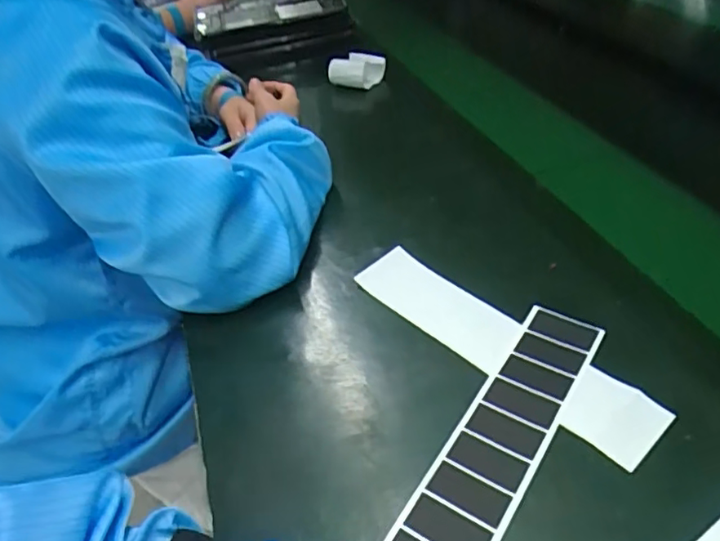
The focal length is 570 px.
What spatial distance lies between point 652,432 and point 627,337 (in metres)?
0.09

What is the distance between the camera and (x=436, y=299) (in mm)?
502

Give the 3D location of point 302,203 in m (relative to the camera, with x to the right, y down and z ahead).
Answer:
(-0.057, -0.066, 0.570)

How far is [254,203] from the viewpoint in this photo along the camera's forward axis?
50.5 cm

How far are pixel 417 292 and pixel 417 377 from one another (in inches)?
3.63

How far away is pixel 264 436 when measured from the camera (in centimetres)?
41.1

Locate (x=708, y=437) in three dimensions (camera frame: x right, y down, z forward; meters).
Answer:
(0.229, 0.110, 0.375)

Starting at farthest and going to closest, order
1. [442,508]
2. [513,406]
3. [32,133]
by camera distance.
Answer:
[32,133] > [513,406] > [442,508]

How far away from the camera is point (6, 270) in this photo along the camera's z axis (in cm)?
56.4

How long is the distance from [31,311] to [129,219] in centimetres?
22.4

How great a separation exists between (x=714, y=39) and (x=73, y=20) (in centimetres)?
143.0

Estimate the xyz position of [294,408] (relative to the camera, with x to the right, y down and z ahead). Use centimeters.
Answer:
(-4.9, 10.3, 43.0)

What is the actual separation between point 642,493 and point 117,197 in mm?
428

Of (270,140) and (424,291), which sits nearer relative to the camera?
(424,291)

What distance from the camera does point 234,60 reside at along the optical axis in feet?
3.20

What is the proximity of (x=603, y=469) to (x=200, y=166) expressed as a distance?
375 millimetres

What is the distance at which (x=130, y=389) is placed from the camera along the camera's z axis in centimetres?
69.3

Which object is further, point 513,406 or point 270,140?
point 270,140

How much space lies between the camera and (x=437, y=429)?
0.40 meters

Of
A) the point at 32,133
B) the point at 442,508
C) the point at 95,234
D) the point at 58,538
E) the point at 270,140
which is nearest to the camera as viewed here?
the point at 58,538

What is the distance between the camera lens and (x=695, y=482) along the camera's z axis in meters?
0.35

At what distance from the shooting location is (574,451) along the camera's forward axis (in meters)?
0.38

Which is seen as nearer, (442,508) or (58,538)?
(58,538)
